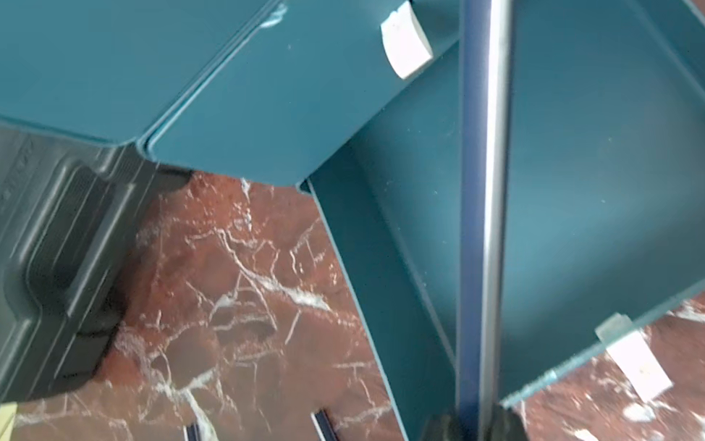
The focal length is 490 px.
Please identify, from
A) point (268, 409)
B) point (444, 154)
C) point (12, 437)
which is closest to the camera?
point (444, 154)

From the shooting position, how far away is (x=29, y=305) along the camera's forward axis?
0.395 m

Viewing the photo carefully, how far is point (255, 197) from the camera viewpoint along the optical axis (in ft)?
1.218

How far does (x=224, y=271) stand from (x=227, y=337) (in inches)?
1.62

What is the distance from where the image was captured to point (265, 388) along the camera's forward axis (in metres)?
0.344

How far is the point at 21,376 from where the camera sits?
1.319 feet

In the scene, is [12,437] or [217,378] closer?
[217,378]

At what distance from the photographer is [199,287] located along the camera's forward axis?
1.290 ft

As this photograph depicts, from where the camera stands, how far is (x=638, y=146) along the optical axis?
0.212 m

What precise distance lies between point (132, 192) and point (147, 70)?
0.793 ft

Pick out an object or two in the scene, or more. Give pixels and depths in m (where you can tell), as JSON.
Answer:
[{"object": "dark pencil", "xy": [486, 30]}, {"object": "open bottom drawer", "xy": [616, 153], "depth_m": 0.218}]

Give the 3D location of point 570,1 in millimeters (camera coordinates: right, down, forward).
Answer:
(117, -111, 236)

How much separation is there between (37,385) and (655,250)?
1.354 feet

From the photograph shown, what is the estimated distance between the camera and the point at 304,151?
221 millimetres

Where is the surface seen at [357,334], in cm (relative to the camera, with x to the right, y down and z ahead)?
(0.6, 6.2, 30.6)

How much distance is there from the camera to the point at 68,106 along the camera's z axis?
16.2cm

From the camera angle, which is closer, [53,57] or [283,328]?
[53,57]

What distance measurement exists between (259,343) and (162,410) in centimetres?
9.5
